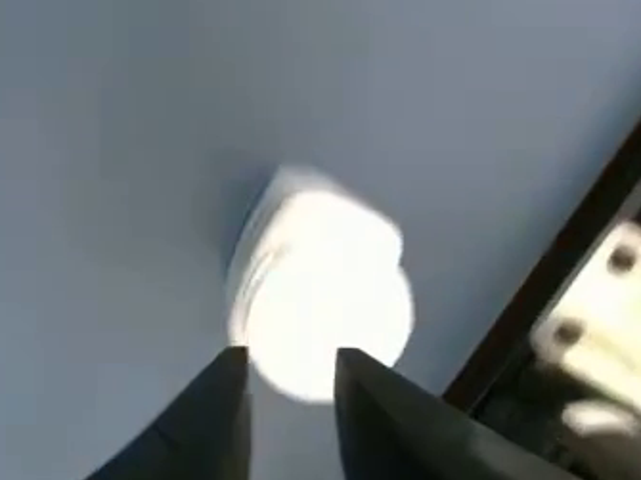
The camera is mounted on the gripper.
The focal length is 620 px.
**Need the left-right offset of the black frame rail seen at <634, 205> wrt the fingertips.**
Right: 0.122 m

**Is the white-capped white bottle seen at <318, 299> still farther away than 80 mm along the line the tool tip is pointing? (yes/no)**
No

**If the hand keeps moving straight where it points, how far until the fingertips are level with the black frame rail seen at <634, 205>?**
~0.109 m

